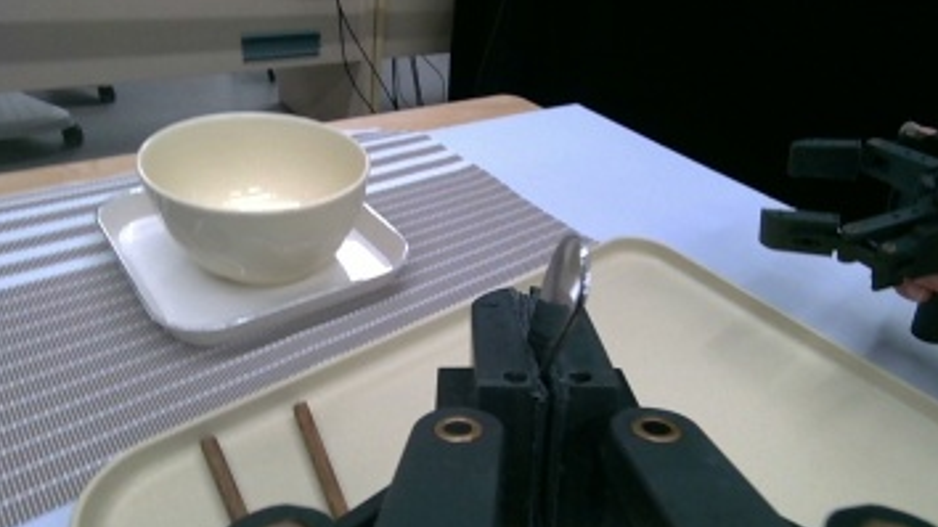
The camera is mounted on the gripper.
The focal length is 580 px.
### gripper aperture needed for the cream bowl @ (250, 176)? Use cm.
10.3

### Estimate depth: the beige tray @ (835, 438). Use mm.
301

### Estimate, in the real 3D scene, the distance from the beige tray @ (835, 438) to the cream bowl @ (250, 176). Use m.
0.370

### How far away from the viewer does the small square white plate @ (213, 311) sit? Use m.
0.310

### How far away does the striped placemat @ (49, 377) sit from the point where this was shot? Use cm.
26.3

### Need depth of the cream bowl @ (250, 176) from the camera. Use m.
0.363

